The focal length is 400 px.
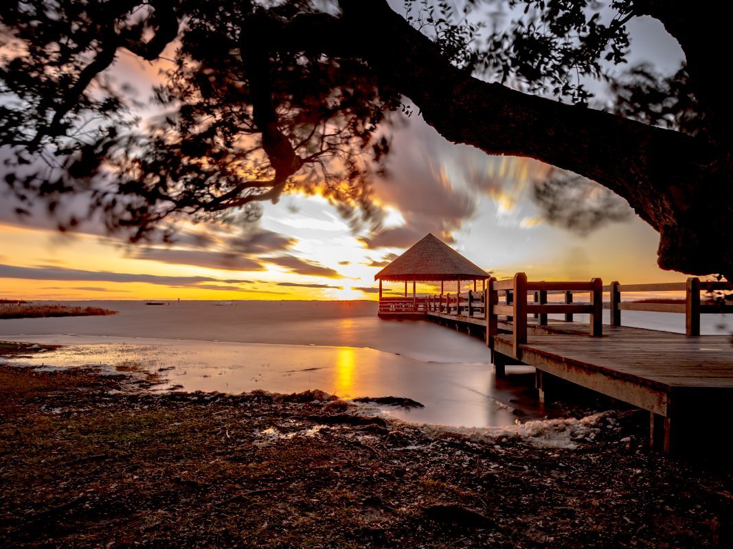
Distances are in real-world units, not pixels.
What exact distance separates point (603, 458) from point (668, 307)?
6283mm

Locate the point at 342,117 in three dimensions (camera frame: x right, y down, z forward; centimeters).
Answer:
(-30, -194, 495)

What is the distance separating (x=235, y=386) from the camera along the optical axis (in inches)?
398

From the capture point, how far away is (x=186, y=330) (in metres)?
36.3

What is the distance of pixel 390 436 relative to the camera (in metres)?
4.89

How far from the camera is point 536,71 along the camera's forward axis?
4.33 metres

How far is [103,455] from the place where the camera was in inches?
161

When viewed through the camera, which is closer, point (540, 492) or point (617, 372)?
point (540, 492)

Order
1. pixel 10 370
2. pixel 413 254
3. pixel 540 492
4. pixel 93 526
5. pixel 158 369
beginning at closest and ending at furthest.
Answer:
pixel 93 526 → pixel 540 492 → pixel 10 370 → pixel 158 369 → pixel 413 254

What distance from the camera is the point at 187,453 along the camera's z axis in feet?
13.7

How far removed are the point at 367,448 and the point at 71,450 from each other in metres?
3.14

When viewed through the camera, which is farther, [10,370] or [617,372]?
[10,370]

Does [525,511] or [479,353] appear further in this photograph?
[479,353]

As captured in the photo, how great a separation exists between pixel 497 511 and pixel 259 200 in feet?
12.8

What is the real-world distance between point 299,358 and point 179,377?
6135 millimetres

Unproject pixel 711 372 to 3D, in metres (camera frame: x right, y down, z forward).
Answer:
(3.95, 1.12, 4.66)

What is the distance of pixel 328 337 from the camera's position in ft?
90.8

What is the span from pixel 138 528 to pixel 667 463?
4.61 meters

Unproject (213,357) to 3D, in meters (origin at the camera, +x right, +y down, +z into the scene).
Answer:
(-6.11, 3.34, 16.07)

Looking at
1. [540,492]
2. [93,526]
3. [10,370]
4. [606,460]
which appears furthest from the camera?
[10,370]

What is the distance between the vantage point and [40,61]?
148 inches

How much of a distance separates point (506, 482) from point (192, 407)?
4.83 m

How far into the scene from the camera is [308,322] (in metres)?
47.9
